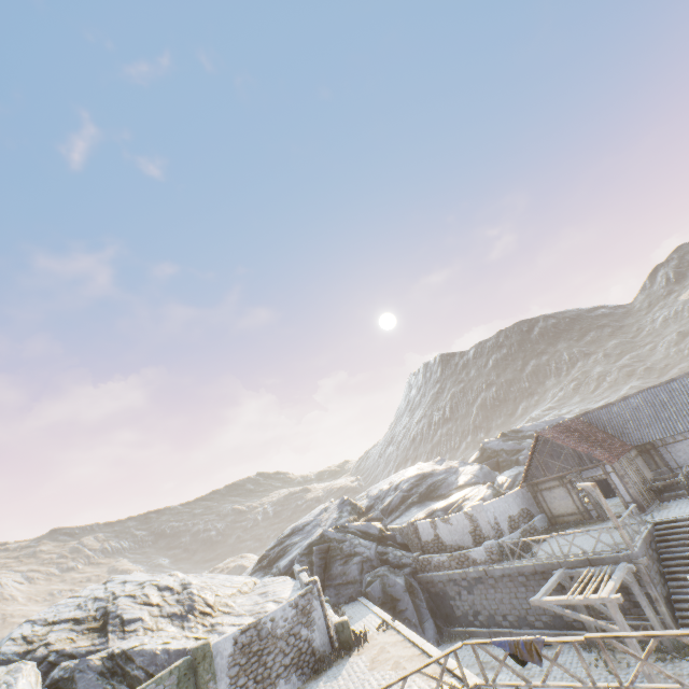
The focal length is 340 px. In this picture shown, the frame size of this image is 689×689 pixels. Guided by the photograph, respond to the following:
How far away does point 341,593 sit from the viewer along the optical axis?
2448 centimetres

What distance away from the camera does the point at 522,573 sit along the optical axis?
18922mm

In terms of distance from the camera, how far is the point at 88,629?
17.5 meters

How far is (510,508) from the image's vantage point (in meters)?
23.1

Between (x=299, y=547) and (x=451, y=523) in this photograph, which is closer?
(x=451, y=523)

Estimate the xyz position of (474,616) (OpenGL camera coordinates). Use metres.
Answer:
(7.79, -16.32, -20.69)

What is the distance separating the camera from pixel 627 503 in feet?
66.2

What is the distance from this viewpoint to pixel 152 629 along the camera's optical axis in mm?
17484

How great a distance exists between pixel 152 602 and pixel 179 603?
1534 mm

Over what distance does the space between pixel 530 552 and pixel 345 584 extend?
12827mm

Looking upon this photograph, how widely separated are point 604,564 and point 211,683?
17.4 meters

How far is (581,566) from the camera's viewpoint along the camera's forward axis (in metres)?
16.7

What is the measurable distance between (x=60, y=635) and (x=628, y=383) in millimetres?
89673

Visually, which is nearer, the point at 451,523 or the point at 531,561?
the point at 531,561

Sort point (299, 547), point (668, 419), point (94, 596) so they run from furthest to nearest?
point (299, 547) > point (668, 419) > point (94, 596)

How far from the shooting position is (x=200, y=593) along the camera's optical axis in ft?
69.6

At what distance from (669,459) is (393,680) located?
24.0 metres

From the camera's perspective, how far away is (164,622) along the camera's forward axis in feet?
59.9

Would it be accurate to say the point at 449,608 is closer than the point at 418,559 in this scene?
Yes

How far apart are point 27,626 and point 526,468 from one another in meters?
30.1

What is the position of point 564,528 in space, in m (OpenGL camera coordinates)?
(14.07, -11.73, -22.02)

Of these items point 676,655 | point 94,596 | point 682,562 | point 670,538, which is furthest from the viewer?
point 94,596

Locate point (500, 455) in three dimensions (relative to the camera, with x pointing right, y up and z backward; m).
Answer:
(18.85, -13.50, -41.75)
